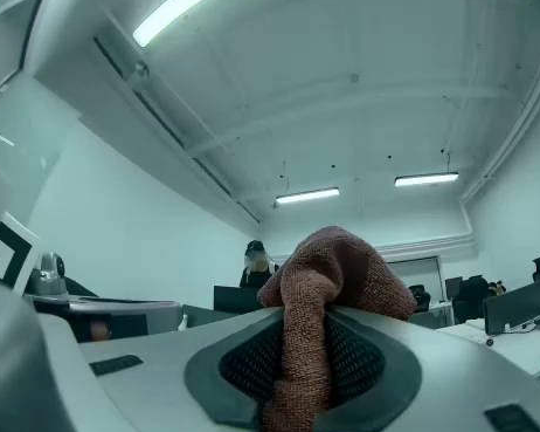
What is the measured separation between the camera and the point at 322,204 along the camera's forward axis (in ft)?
13.800

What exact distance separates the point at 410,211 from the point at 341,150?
2181mm

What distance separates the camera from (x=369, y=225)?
3.547m

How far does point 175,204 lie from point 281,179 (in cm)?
208.1

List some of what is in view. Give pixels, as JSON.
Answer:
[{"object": "cloth", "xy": [316, 324]}]

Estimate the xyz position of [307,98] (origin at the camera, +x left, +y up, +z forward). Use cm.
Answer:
(-46.0, 160.3, 211.9)

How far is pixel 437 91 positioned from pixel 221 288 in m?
3.411

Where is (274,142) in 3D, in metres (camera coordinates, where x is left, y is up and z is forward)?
(-0.042, 1.251, 2.901)

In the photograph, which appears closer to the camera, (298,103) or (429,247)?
(298,103)

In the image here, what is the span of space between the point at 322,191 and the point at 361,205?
147.9cm

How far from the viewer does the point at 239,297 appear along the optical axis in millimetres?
1477

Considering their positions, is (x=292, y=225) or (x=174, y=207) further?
(x=292, y=225)

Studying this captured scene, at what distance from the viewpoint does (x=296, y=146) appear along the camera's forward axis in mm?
2918

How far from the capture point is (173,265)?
8.116 feet

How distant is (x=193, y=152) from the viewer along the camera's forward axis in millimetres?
3113

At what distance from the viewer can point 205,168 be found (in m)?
3.536

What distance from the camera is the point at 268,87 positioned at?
6.808 feet

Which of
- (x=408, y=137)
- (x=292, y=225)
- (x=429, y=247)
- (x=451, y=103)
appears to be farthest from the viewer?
(x=292, y=225)
